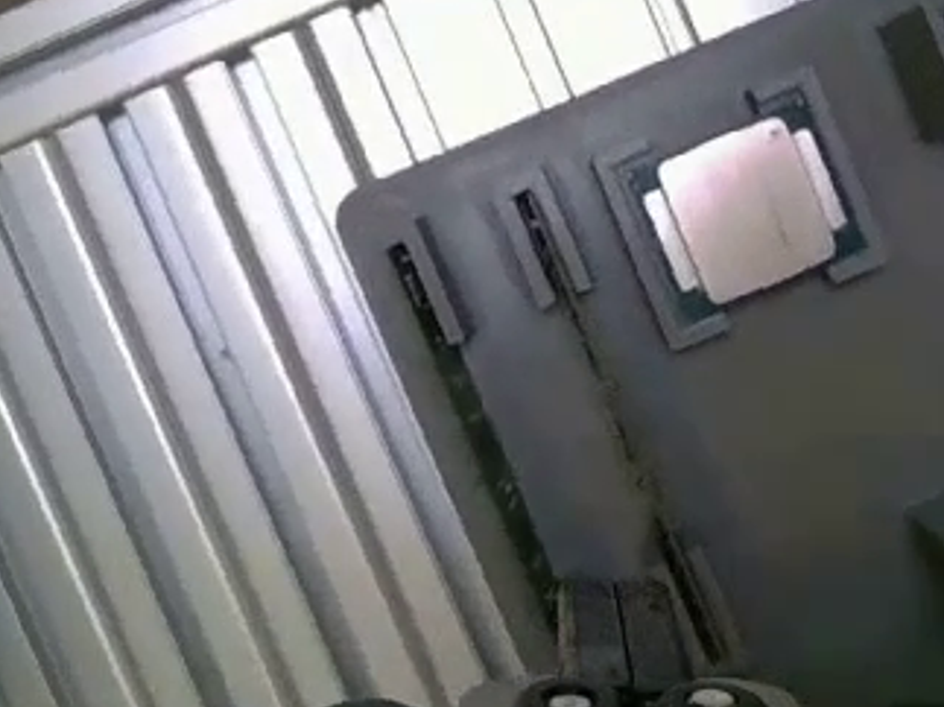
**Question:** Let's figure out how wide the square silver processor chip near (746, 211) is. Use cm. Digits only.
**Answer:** 5.0

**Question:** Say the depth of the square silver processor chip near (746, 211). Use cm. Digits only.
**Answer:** 30.9

